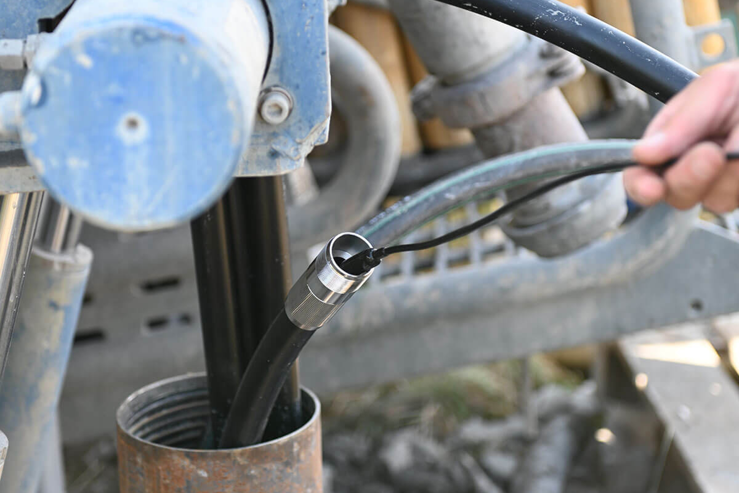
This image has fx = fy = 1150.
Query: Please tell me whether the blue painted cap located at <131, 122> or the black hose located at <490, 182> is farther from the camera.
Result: the black hose
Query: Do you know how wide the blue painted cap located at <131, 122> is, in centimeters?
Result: 13 centimeters
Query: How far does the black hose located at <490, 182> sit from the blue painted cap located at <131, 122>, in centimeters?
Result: 46 centimeters
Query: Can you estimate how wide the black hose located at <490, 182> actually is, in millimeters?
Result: 29 millimeters
